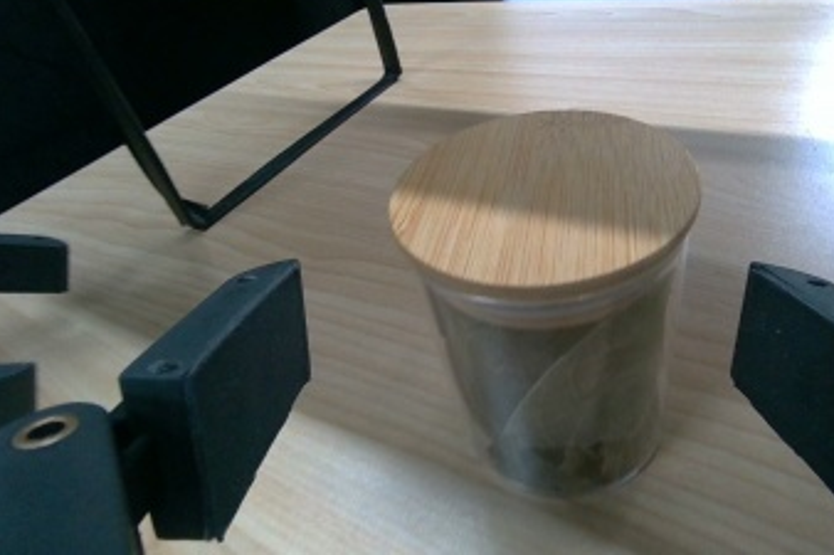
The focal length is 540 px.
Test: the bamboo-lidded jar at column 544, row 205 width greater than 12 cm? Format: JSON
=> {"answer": false}
